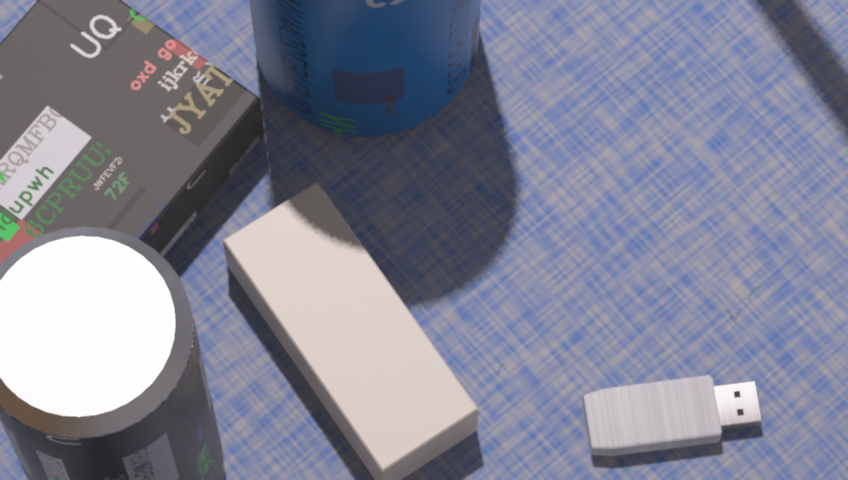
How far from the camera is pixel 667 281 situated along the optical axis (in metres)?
0.848

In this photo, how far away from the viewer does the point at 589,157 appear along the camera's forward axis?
33.91 inches

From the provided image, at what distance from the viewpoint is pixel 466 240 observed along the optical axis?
85.2 centimetres

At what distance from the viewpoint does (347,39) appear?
79.3 cm

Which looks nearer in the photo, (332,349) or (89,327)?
(89,327)

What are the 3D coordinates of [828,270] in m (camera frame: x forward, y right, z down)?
(0.850, 0.116, 0.009)

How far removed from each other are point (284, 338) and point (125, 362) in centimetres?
13.4

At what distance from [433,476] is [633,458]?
2.22 inches

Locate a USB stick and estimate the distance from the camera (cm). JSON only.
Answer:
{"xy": [667, 414], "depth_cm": 82.6}

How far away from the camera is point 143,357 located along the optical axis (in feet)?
2.295

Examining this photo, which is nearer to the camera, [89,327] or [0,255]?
[89,327]

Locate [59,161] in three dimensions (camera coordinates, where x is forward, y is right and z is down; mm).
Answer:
(829, -102, -22)

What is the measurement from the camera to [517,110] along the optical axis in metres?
0.866

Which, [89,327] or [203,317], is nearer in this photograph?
[89,327]

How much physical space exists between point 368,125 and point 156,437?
0.533 ft

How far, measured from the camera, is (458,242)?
0.852 meters

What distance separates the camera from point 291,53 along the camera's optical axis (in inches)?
32.21

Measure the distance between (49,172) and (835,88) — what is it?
231 millimetres
